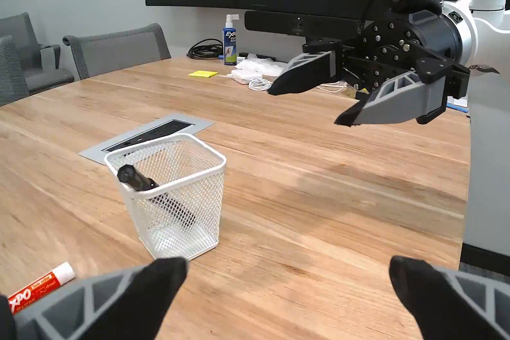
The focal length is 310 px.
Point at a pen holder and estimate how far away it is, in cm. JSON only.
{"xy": [177, 215], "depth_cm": 28.3}
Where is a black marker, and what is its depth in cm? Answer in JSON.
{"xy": [128, 175], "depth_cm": 22.6}
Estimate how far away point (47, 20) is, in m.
1.874
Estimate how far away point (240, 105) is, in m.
0.786
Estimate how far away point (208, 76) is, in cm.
102.4
